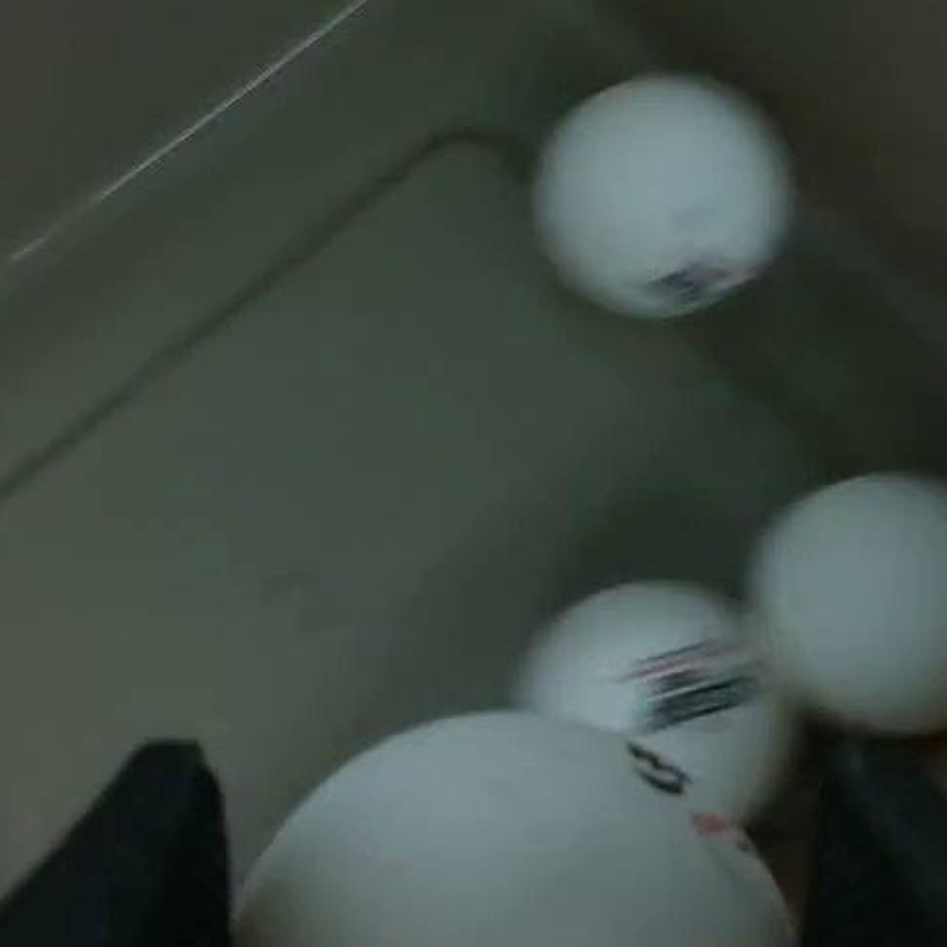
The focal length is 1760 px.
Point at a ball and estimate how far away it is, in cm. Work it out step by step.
Position in the image: (661, 166)
Edge pixels: (536, 196), (790, 196)
Size in the image = 790 - 536 = 254 px
Physical size: about 4.1 cm
Distance from the camera = focal length * physical size / size in the image = 1760 * 4.1 / 254 = 28.4 cm
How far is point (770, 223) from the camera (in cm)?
28.4
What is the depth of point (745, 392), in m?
0.301
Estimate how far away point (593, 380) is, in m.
0.303
